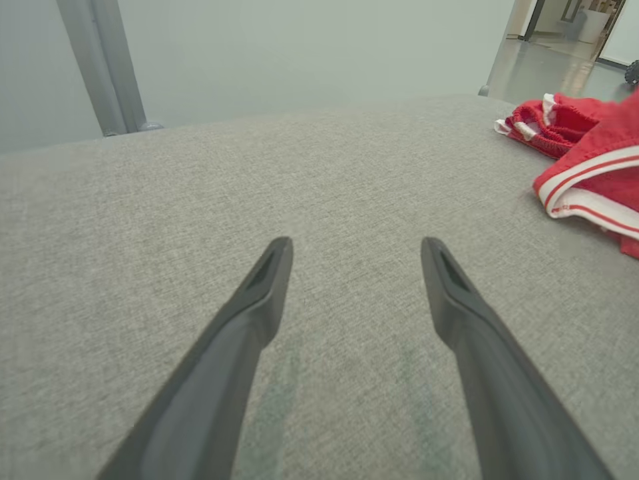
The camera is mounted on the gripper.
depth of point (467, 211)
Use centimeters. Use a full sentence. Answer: The z-distance from the camera to point (467, 211) is 20.9 cm.
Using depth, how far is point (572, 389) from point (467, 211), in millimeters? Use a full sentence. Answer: The distance separating point (572, 389) and point (467, 211) is roughly 118 mm.
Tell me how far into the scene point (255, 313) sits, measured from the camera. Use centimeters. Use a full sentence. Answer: Point (255, 313) appears at a camera distance of 8.1 cm.
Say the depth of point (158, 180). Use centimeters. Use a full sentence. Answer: Point (158, 180) is at a depth of 21.4 cm.
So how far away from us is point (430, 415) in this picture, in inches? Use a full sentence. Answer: The distance between the lens and point (430, 415) is 4.5 in.
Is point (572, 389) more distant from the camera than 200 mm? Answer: No.
